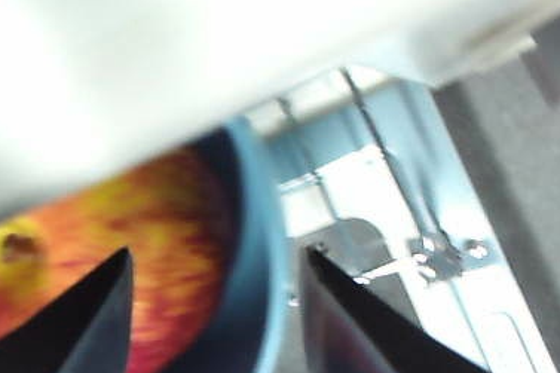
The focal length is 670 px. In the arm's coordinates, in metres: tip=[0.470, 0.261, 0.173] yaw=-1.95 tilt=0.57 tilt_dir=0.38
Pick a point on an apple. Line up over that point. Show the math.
Apple: at (165, 211)
Going straight down, the gripper lands at: (262, 249)
Gap right in the image ≈ -0.021 m
Gap up in the image ≈ 0.009 m
Image right, in the arm's axes = (cos(yaw), sin(yaw)) = (cos(-1.95), sin(-1.95)) = (-0.370, -0.929)
Image up, in the arm's axes = (-sin(yaw), cos(yaw)) = (0.929, -0.370)
Move = gap right * image right + gap up * image up = -0.021 * (-0.370, -0.929) + 0.009 * (0.929, -0.370) = (0.016, 0.016) m
Target = tip + move = (0.470, 0.261) + (0.016, 0.016) = (0.486, 0.277) m
Distance to move = sqrt(0.016^2 + 0.016^2) = 0.023 m
Lined up before the move (within 0.02 m)? 0.023 >= 0.02, so no
